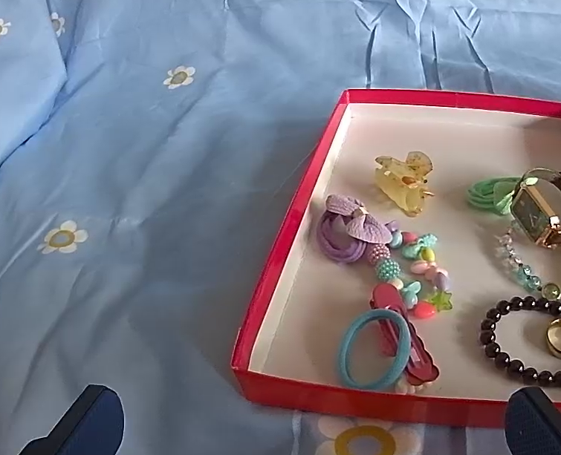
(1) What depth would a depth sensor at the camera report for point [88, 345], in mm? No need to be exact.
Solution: Approx. 279 millimetres.
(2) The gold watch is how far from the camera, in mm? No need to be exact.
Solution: Approx. 234 millimetres.
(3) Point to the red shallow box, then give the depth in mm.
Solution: [282, 246], 253 millimetres
